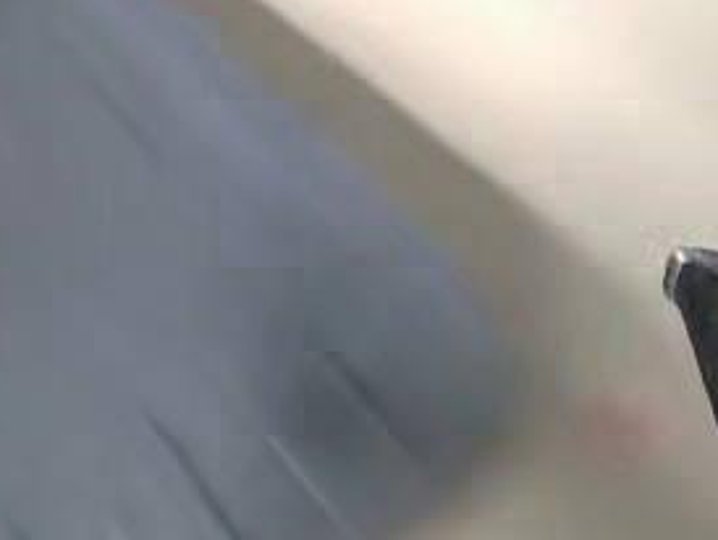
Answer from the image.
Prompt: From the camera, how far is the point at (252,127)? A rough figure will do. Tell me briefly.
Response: About 9 inches.

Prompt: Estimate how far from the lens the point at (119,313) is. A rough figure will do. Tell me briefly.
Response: I'd say 8 inches.

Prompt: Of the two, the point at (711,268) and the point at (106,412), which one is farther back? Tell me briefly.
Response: The point at (106,412) lies farther out.

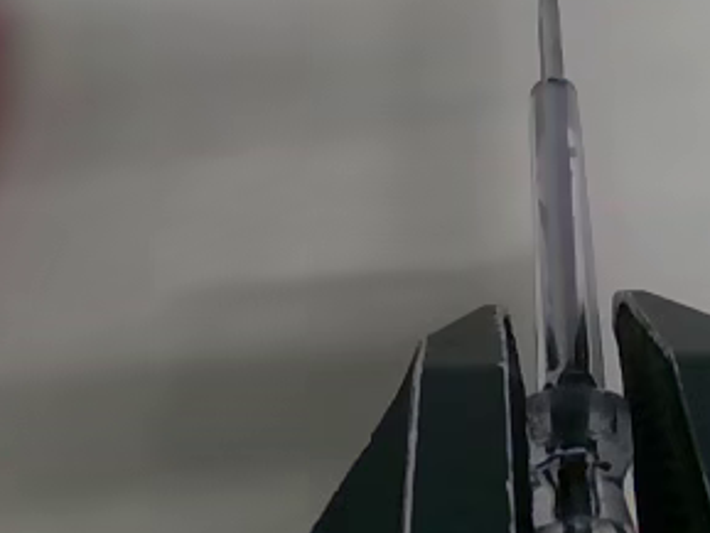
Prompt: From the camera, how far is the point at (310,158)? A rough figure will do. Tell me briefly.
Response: About 6 inches.

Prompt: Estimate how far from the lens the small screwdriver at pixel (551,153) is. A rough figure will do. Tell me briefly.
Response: I'd say 5 inches.

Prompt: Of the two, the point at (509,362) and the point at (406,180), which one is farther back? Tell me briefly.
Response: The point at (406,180) lies farther out.

